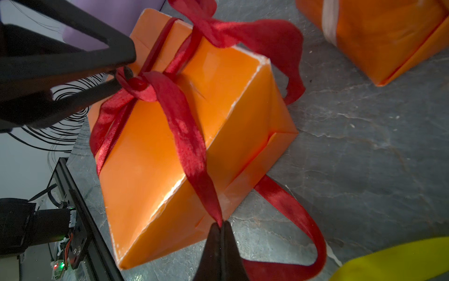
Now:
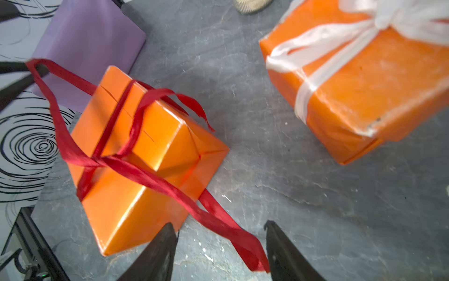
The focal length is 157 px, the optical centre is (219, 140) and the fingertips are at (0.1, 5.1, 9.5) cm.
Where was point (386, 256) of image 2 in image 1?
[432, 192]
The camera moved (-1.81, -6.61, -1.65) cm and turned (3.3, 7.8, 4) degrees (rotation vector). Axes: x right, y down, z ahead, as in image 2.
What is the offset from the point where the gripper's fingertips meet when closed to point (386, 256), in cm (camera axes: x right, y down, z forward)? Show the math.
In image 1: (432, 192)
Lens distortion: small
Without the rotation = (432, 192) rotated by (-3.3, -7.8, -4) degrees = (386, 181)
Shift in y = 181 - 256 = -75 px
Pixels from centre = 181 - 140 = 41 px
Depth = (focal length * move down - pixels from centre * move ahead) / shift = (157 * (-6.61) - 41 * (-1.65)) / (-75) = (-1037.77 - (-67.65)) / (-75) = -970.12 / (-75) = 12.9 cm
Right of the camera ~ 13.7 cm
Down from the camera ~ 8.9 cm
From the fingertips = (right, down, depth) - fingertips = (13.7, 8.9, 12.9) - (0.1, 5.1, 9.5) = (13.6, 3.8, 3.4) cm
Between the fingers? no
